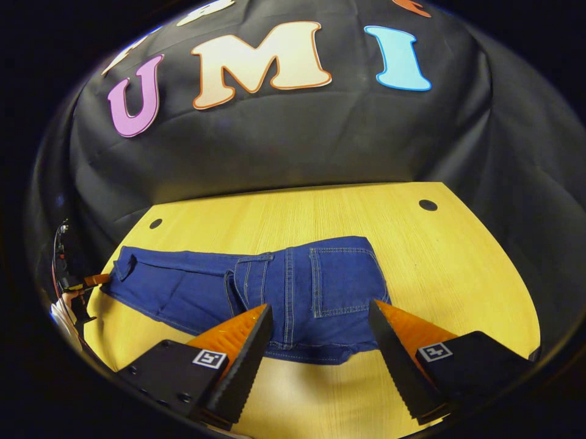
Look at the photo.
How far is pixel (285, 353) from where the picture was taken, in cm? I'd estimate 21.3 cm.
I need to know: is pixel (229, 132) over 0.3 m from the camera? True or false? True.
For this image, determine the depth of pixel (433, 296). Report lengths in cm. About 24.2 cm from the camera.
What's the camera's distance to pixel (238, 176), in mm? 585 mm or so.
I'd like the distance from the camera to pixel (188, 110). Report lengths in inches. 16.3 in, roughly.
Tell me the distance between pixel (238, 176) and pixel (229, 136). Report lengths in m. Best guess: 0.150 m.
